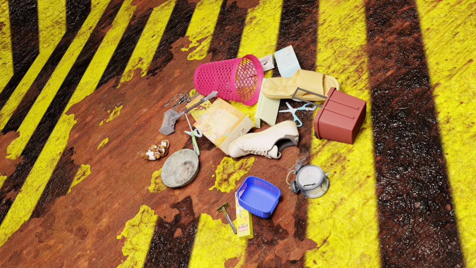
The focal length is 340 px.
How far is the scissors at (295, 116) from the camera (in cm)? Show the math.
Opposite edges: (315, 106), (298, 127)
Actual span across the view ≈ 9.3 cm
Span in pixels = √((315 - 298)² + (127 - 106)²) = 27 px
Distance = focal length × actual span / span in pixels = 340 × 9.3 / 27 = 117.1 cm
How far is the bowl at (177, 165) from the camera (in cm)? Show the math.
Opposite edges: (180, 149), (180, 187)
Actual span across the view ≈ 13.5 cm
Span in pixels = 187 - 149 = 38 px
Distance = focal length × actual span / span in pixels = 340 × 13.5 / 38 = 120.8 cm
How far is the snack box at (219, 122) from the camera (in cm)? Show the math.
Opposite edges: (212, 103), (246, 133)
Actual span across the view ≈ 16.2 cm
Span in pixels = √((246 - 212)² + (133 - 103)²) = 45 px
Distance = focal length × actual span / span in pixels = 340 × 16.2 / 45 = 122.4 cm
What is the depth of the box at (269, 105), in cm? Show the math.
Opposite edges: (262, 88), (255, 124)
Actual span across the view ≈ 13.2 cm
Span in pixels = √((262 - 255)² + (124 - 88)²) = 37 px
Distance = focal length × actual span / span in pixels = 340 × 13.2 / 37 = 121.3 cm
